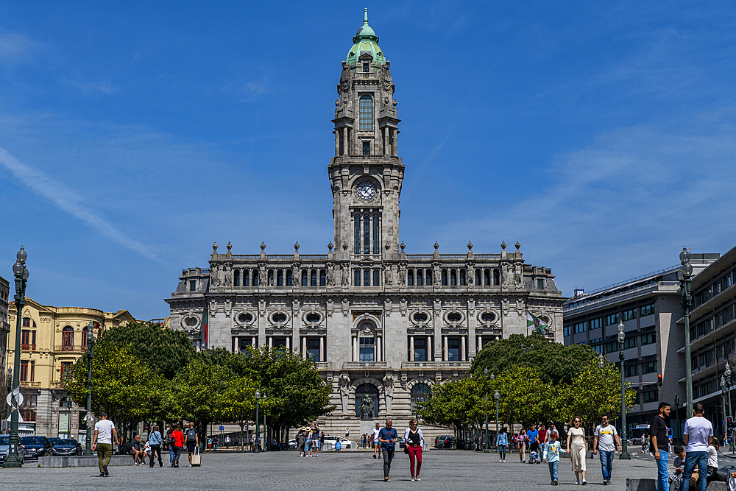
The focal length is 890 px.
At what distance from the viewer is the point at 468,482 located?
1094 inches

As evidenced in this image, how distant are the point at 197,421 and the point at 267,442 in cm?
627

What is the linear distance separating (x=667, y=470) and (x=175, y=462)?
79.7 feet

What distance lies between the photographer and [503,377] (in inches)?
3000

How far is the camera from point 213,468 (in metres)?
38.5

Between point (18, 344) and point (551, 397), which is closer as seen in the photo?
point (18, 344)

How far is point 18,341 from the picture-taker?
35.5 metres

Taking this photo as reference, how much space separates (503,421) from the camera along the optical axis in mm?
73750

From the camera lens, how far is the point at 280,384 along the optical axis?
3068 inches

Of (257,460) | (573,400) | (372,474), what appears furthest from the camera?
(573,400)

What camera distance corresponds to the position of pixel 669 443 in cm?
2348

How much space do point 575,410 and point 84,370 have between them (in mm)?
38511

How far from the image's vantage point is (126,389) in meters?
69.1

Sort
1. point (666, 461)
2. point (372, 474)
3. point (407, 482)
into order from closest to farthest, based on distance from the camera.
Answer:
point (666, 461)
point (407, 482)
point (372, 474)

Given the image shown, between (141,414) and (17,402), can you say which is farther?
(141,414)

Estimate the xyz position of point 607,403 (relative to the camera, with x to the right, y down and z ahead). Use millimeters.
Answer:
(18304, 12090, 68125)

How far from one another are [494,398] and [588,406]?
7.18 meters

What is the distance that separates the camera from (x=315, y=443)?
61.7 m

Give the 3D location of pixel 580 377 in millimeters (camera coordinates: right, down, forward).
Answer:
(16789, 10417, 70500)

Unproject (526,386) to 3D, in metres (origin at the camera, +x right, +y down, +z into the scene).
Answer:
(13.06, 11.64, 73.44)

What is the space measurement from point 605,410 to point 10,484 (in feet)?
168

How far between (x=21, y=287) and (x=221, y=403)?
1491 inches

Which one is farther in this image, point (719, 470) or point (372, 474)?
point (372, 474)
